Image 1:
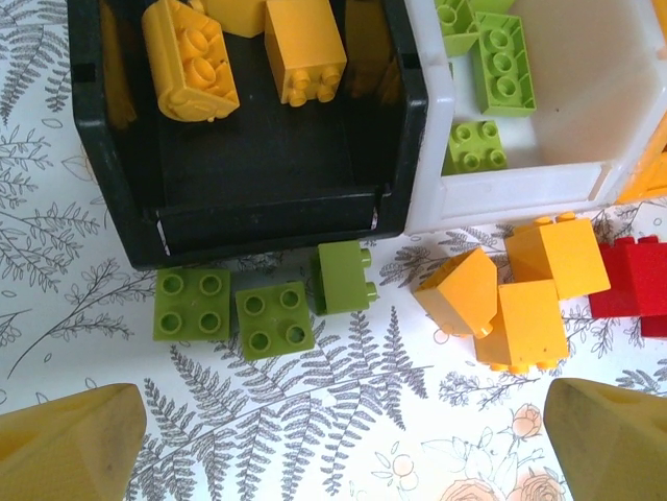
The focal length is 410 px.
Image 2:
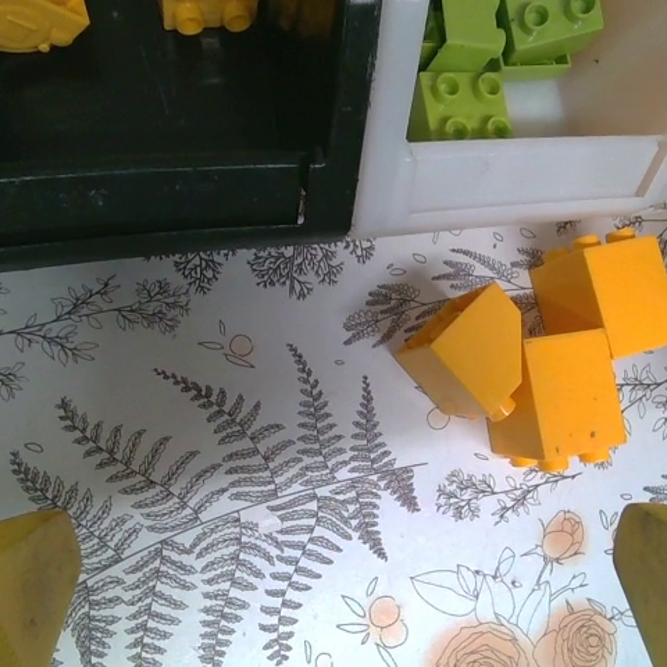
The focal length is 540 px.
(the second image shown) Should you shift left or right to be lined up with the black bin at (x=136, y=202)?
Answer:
Left
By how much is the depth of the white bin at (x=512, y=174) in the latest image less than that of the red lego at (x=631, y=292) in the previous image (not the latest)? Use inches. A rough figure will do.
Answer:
2 in
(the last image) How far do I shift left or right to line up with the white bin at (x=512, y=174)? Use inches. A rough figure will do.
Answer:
2 in right
